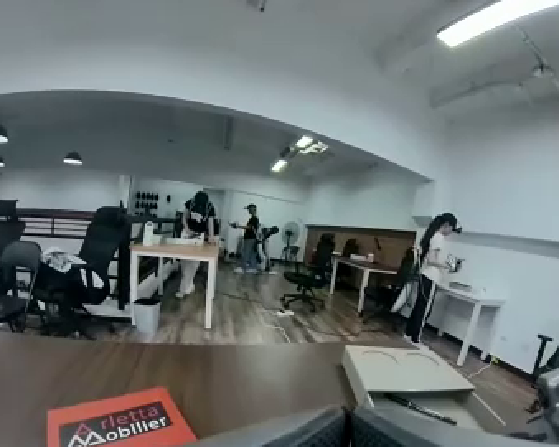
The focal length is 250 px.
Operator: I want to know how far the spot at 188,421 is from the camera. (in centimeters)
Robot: around 28.6 centimeters
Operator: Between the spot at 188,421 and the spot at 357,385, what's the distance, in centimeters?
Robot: around 28.9 centimeters
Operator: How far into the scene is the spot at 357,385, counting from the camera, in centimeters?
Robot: around 36.7 centimeters
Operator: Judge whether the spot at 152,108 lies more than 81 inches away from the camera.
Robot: yes
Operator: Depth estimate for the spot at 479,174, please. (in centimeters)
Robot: around 241.8 centimeters
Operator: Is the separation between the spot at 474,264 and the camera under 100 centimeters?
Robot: no
